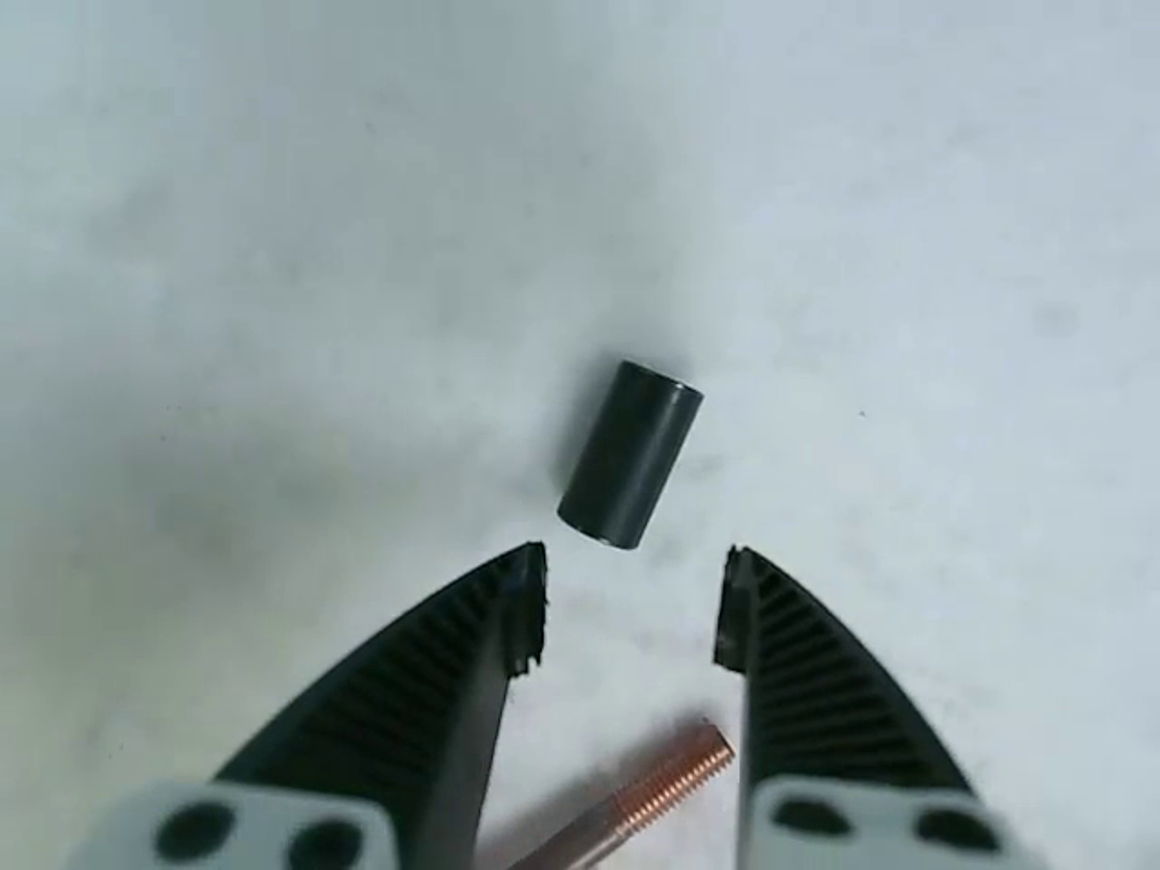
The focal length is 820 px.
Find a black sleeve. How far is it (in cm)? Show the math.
Position in the image: (631, 454)
Edges: (591, 538), (663, 376)
Apparent span = √((663 − 591)² + (538 − 376)²) = 177 px
Actual span ≈ 3.3 cm
Distance = focal length × actual span / apparent span = 820 × 3.3 / 177 = 15.3 cm
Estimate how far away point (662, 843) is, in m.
0.174
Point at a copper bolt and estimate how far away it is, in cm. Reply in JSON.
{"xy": [635, 809], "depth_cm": 16.9}
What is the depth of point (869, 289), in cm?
16.2
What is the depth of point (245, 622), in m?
0.166
